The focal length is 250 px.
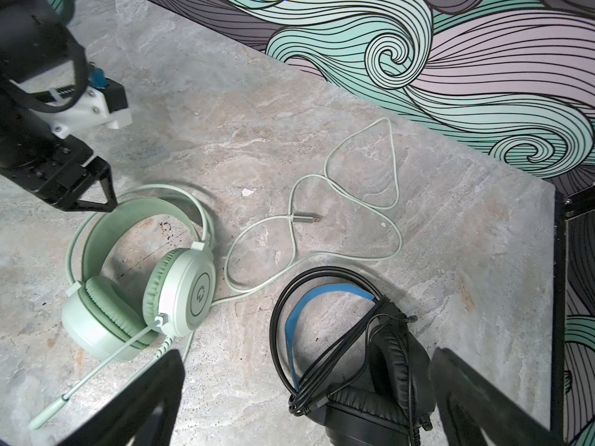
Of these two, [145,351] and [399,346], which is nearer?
[399,346]

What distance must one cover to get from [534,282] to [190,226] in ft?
1.957

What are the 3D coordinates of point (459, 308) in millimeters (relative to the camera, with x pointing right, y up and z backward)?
(267, -131, -405)

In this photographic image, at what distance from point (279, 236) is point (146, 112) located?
0.345m

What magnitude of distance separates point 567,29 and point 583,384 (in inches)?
20.52

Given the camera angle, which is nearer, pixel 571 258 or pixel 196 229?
pixel 196 229

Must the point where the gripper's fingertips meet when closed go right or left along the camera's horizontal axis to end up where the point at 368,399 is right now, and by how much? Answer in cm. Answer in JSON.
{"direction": "right", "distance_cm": 7.3}

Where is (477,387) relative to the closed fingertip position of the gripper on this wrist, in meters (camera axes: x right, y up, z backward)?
(0.044, 0.009, 0.030)

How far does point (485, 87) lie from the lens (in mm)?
448

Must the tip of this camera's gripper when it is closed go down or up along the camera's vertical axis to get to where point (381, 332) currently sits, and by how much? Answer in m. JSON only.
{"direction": "down", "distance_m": 0.078}

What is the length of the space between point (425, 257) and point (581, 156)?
0.367m

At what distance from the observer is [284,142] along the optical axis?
49.2 cm

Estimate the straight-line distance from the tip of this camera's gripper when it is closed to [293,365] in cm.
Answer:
26.8

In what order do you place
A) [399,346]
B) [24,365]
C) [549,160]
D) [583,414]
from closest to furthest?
[399,346]
[24,365]
[583,414]
[549,160]

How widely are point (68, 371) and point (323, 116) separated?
1.823ft

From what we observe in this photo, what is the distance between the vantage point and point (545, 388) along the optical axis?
37.2 cm

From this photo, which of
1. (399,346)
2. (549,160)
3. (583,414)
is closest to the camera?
(399,346)

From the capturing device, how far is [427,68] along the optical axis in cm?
47.0

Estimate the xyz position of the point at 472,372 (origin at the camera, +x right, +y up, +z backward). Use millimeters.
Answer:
(50, -40, -70)

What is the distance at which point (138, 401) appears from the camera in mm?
72

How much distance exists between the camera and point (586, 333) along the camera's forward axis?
1.381 feet

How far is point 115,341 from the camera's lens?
284 millimetres

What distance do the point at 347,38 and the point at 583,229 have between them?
1.994 feet

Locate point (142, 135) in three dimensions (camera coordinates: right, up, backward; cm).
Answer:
(-28.3, 15.2, -47.1)

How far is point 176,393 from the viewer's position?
0.094 meters

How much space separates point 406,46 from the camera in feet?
1.500

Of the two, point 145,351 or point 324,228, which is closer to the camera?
point 145,351
